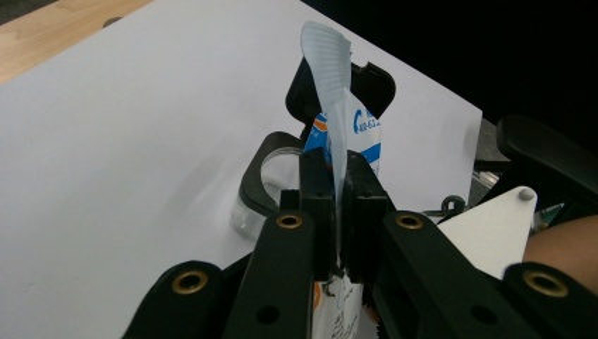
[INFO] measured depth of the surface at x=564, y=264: 9.8 in
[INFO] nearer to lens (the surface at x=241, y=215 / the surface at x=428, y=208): the surface at x=241, y=215
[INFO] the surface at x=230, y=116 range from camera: 14.0 in
